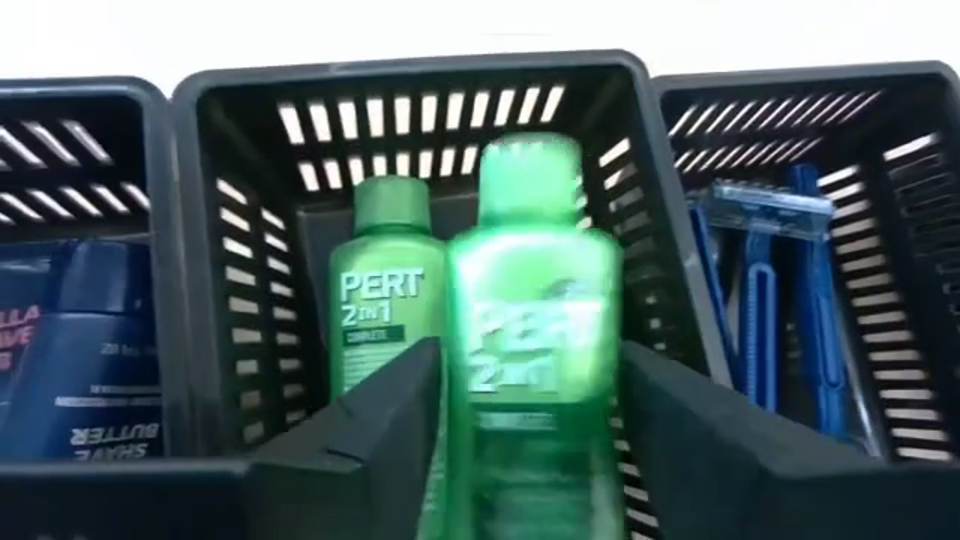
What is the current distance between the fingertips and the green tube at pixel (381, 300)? ~47 mm
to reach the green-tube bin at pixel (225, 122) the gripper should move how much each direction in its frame left 72 mm, then up 50 mm, then forward 24 mm
